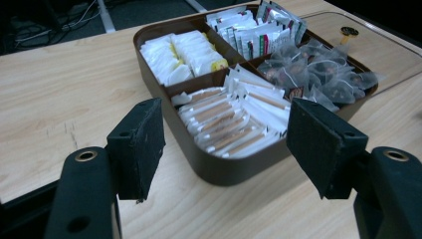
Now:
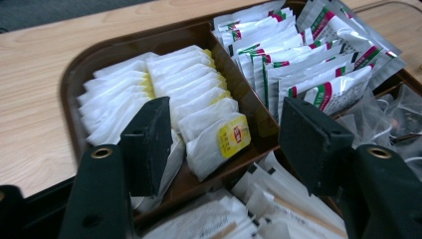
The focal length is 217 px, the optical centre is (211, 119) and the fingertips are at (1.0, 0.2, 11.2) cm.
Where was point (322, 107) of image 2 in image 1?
[265, 48]
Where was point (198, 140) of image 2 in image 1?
[200, 67]
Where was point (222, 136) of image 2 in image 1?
[213, 67]
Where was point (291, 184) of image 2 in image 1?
[247, 74]
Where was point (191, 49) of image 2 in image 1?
[195, 32]
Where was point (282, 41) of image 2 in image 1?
[244, 24]
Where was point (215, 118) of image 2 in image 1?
[210, 59]
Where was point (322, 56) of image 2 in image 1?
[265, 27]
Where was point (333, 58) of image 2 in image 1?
[271, 27]
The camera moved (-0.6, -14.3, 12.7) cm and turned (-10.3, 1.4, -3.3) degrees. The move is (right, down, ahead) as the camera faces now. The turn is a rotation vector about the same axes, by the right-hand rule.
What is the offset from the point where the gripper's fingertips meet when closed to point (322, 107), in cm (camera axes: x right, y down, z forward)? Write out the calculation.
In image 1: (265, 48)
Lens distortion: small
Corrected for the turn = (265, 48) rotated by (10.3, -1.4, 3.3) degrees = (269, 6)
Parallax in y = 6 − 107 = -101 px
Pixels from centre = 6 − 119 = -113 px
Depth = (focal length × move down − pixels from centre × move ahead) ÷ parallax = (217 × (-14.3) − (-113) × 12.7) ÷ (-101) = (-3103.1 − (-1435.1)) ÷ (-101) = -1668 ÷ (-101) = 16.5 cm
Right of the camera = (x − centre x) × depth ÷ focal length = (322 − 211) × 16.5 ÷ 217 = 8.4 cm
Down from the camera = (y − centre y) × depth ÷ focal length = (107 − 119) × 16.5 ÷ 217 = -0.9 cm
Offset = (right, down, depth) − fingertips = (8.4, -0.9, 16.5) − (1.0, 0.2, 11.2) = (7.4, -1.1, 5.3) cm
Between the fingers? no
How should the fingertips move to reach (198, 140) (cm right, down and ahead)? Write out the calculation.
In image 1: (200, 67)
Lens distortion: small
Corrected for the turn = (200, 67) rotated by (10.3, -1.4, 3.3) degrees = (198, 23)
Parallax in y = 23 − 140 = -117 px
Pixels from centre = 23 − 119 = -96 px
Depth = (focal length × move down − pixels from centre × move ahead) ÷ parallax = (217 × (-14.3) − (-96) × 12.7) ÷ (-117) = (-3103.1 − (-1219.2)) ÷ (-117) = -1883.9 ÷ (-117) = 16.1 cm
Right of the camera = (x − centre x) × depth ÷ focal length = (198 − 211) × 16.1 ÷ 217 = -1.0 cm
Down from the camera = (y − centre y) × depth ÷ focal length = (140 − 119) × 16.1 ÷ 217 = 1.6 cm
Offset = (right, down, depth) − fingertips = (-1.0, 1.6, 16.1) − (1.0, 0.2, 11.2) = (-2.0, 1.4, 4.9) cm
Between the fingers? no
